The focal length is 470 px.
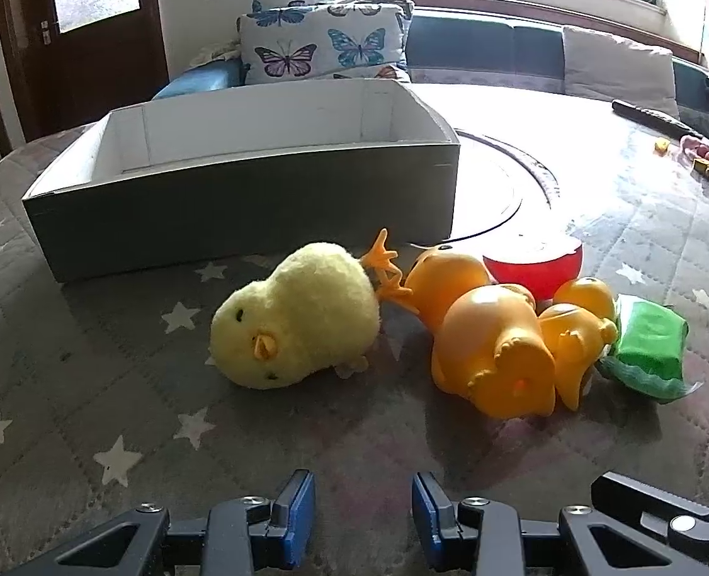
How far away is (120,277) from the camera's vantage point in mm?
281

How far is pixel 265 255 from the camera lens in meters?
0.269

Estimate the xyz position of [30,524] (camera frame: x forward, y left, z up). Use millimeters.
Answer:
(140, 136, -90)

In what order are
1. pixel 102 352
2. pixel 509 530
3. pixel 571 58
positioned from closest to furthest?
pixel 509 530 → pixel 102 352 → pixel 571 58

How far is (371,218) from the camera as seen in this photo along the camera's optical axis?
26.0cm

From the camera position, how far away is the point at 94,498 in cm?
15.2

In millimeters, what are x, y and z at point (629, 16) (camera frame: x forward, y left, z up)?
(1940, -1472, 1590)

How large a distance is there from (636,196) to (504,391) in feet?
1.117

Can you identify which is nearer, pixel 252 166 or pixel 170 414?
pixel 170 414

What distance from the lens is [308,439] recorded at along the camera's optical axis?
0.176 meters

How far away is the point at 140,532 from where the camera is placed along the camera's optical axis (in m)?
0.075

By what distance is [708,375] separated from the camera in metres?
0.191

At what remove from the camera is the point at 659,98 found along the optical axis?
1.590 m

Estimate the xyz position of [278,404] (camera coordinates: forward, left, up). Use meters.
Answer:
(0.191, 0.032, -0.048)

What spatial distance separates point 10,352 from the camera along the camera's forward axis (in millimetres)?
231

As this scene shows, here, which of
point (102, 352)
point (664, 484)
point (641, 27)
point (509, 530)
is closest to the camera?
point (509, 530)

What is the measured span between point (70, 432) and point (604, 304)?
25.3 centimetres

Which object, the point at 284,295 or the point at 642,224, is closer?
the point at 284,295

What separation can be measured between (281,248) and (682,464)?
0.234m

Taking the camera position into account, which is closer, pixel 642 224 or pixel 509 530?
pixel 509 530

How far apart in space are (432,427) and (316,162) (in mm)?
142

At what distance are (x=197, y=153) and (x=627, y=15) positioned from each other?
265.4 centimetres

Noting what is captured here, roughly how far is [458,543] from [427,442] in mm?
82
